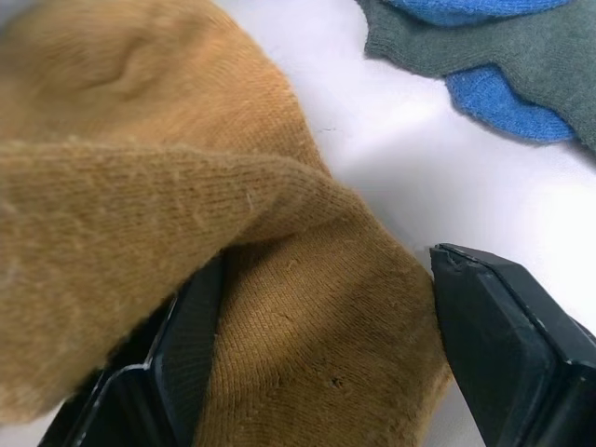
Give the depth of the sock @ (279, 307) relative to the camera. 3.5 inches or so.
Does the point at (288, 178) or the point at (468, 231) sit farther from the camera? The point at (468, 231) is further.
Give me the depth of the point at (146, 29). The camera is 4.7 inches from the point at (146, 29).
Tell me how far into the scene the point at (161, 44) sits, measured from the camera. Close to 4.6 inches.
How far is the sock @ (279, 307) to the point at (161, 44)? Close to 3.6 inches.
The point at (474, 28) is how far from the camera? It's roughly 5.0 inches from the lens.
